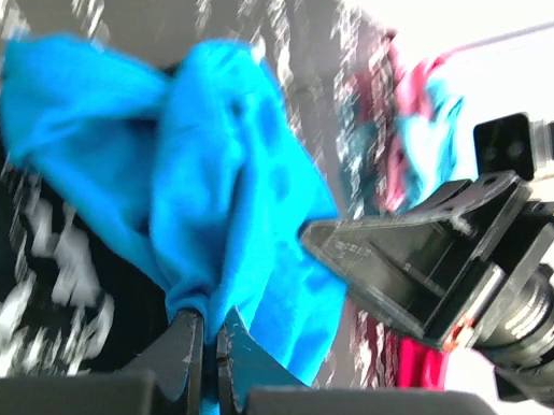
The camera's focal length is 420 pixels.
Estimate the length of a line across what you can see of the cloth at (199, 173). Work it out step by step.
Physical size ~ 17.2 cm
Endpoints: (60, 35), (340, 313)
Size in the image = sqrt((340 - 60)**2 + (313 - 35)**2) = 395 px
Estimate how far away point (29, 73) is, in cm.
13.4
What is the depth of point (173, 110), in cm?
15.2
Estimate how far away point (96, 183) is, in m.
0.142
